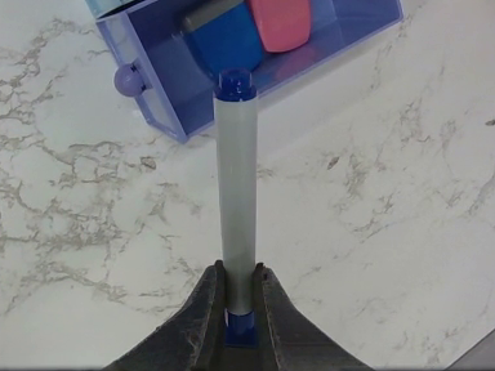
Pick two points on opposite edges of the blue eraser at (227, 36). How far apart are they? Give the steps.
True size ≈ 4.4 cm
Opposite edges: (194, 53), (254, 23)
Size in the image = √((254 - 194)² + (53 - 23)²) = 67 px
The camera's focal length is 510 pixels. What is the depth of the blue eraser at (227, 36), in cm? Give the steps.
Depth = focal length · true size / size in the image = 510 · 4.4 / 67 = 33.5 cm
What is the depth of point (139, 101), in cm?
33.0
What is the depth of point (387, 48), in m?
0.404
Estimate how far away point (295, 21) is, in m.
0.341
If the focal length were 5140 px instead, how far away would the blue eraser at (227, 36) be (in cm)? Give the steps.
Depth = focal length · true size / size in the image = 5140 · 4.4 / 67 = 337.6 cm
